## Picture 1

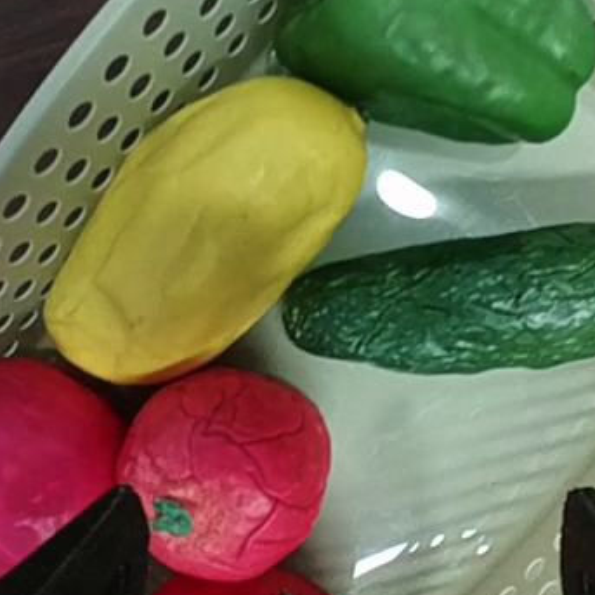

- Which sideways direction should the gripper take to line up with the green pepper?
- right
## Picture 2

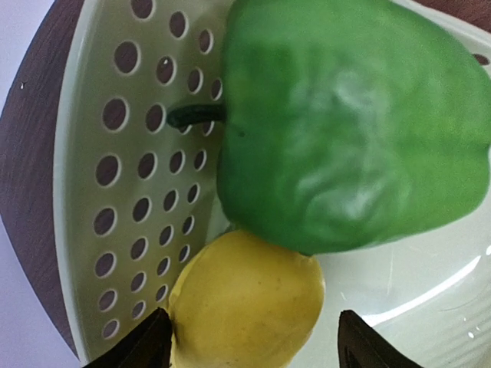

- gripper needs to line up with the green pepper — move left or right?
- right
